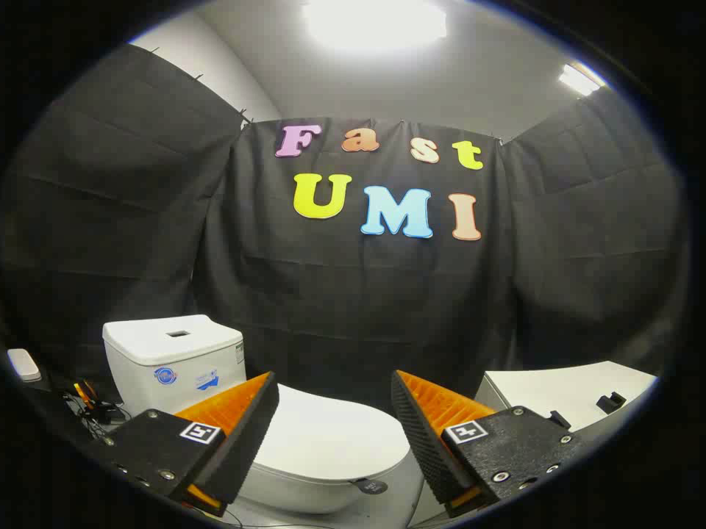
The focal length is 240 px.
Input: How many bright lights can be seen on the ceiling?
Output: There are two bright lights on the ceiling.
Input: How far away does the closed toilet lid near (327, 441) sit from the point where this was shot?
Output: The depth is 0.360 meters.
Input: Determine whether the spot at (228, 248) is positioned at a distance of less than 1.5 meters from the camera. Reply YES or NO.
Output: YES
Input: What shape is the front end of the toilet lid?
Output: The front end of the toilet lid is rounded.
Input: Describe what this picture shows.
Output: A fisheye view shows a gripper with orange and black fingers in front of a white toilet, with a white cabinet to the right and colourful letters on a black curtain behind.
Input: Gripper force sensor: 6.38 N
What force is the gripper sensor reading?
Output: The gripper force sensor reads 6.38 N.
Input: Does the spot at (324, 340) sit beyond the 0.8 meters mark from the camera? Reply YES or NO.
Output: YES
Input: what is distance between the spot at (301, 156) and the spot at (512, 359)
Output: About 1.669 meters.
